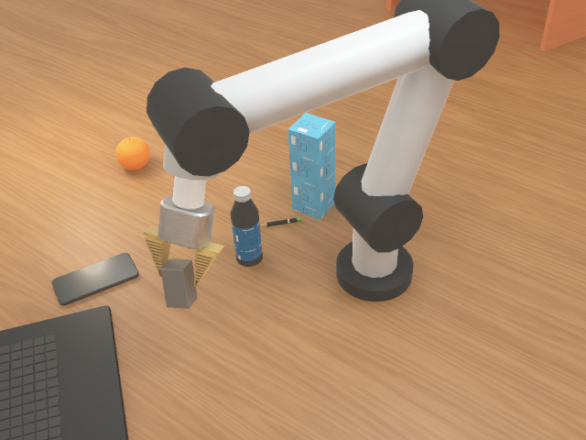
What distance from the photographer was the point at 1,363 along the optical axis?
3.806 ft

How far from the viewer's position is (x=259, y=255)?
131.9cm

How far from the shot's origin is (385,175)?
1.110 m

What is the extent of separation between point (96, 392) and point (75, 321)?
165 millimetres

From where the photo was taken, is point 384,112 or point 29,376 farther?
point 384,112

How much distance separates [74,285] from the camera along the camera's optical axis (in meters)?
1.294

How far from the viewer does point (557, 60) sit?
1.857 m

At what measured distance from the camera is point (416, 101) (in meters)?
1.040

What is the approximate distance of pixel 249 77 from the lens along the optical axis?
94.1cm

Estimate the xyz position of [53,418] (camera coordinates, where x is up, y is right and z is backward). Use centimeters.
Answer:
(-30.6, -36.9, -107.5)

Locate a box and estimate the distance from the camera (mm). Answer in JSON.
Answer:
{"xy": [312, 164], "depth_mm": 1331}

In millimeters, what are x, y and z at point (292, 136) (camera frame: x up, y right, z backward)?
(158, -1, -1315)

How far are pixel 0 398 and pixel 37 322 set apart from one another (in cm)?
15.8

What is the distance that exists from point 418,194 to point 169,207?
643 mm

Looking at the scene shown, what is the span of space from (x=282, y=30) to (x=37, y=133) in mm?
770

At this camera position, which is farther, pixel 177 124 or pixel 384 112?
pixel 384 112

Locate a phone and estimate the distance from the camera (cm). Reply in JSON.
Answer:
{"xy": [94, 279], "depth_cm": 130.4}

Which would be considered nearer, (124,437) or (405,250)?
(124,437)

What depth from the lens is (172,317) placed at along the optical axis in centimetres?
123.6
